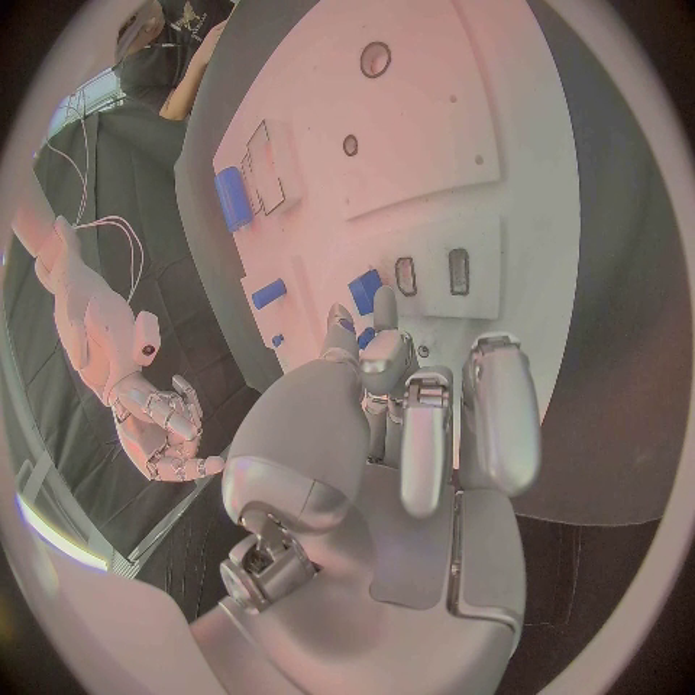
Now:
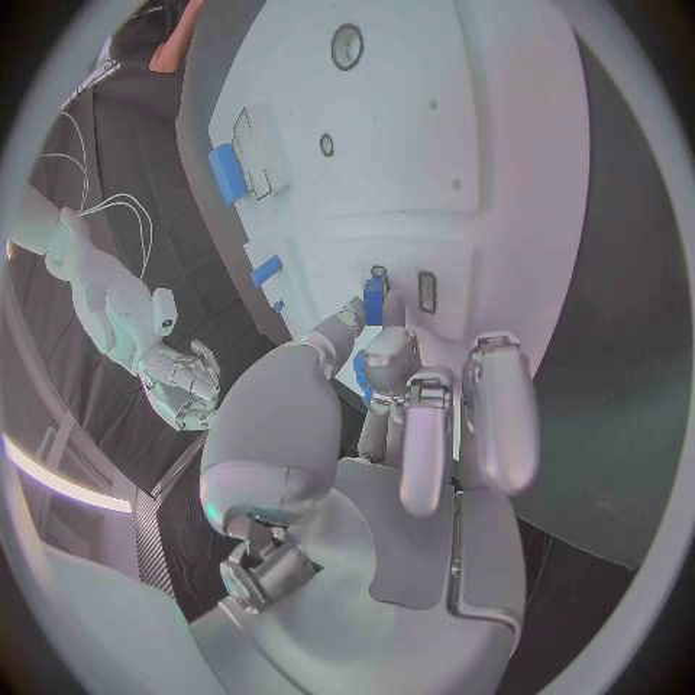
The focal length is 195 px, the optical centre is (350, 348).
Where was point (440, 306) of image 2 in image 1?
[474, 284]
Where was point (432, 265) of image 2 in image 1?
[463, 241]
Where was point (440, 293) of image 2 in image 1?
[473, 269]
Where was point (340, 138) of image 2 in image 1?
[366, 136]
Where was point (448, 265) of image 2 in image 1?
[478, 237]
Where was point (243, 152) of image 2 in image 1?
[254, 170]
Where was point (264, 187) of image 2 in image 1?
[276, 198]
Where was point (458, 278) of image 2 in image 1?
[488, 248]
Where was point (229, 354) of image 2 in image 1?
[213, 413]
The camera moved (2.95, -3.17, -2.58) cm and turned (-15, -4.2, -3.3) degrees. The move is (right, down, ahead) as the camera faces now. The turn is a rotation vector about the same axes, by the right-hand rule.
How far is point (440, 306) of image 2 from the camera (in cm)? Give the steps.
Match in image 1: (474, 284)
Lens distortion: too large to triangulate
Depth by eye ≈ 11.4 cm
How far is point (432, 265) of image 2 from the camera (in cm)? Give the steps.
Match in image 1: (463, 241)
Lens distortion: too large to triangulate
Depth by eye ≈ 10.4 cm
